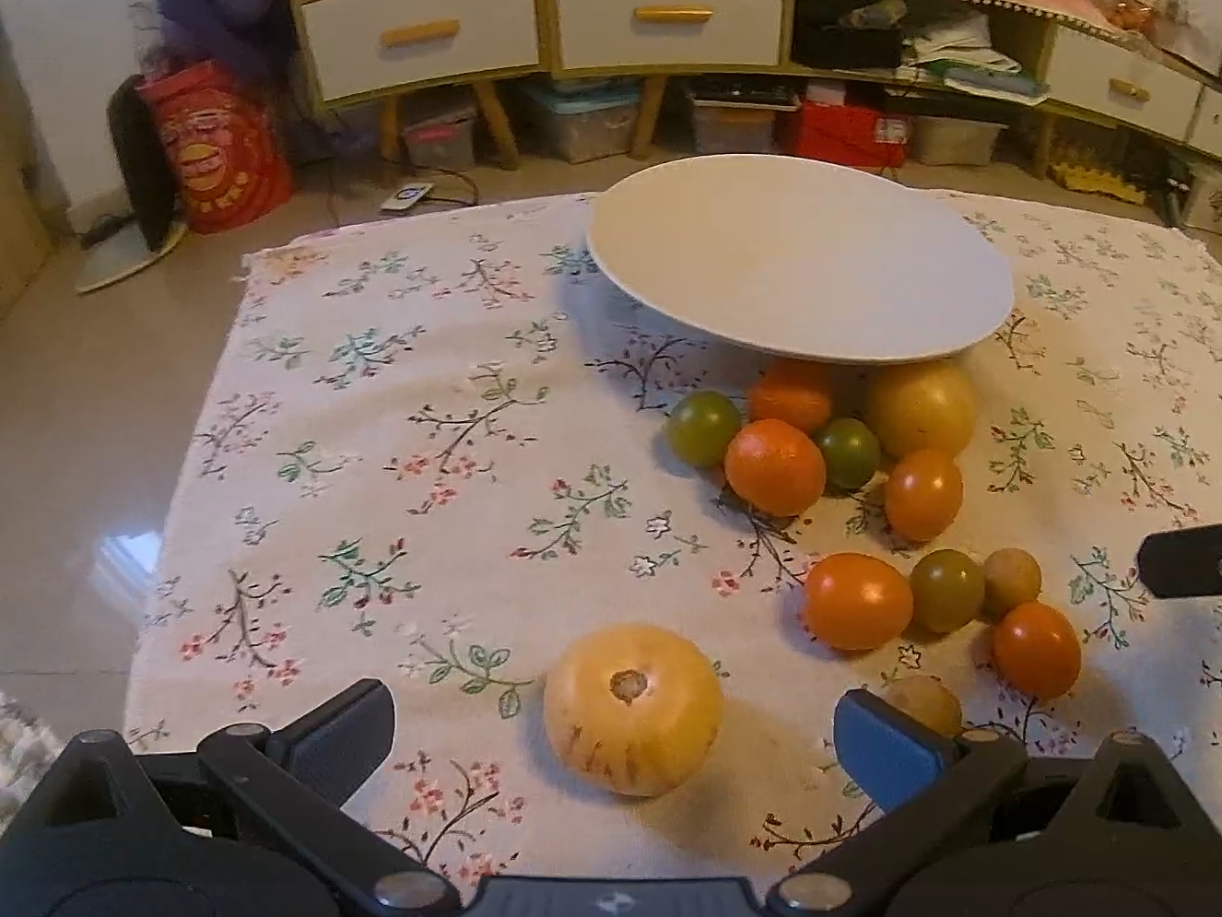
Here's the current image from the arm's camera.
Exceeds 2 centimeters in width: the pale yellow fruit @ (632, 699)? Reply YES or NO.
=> YES.
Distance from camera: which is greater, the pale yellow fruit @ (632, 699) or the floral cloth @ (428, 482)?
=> That's the floral cloth.
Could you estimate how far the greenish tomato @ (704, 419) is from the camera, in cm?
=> Somewhere near 25.5 centimeters.
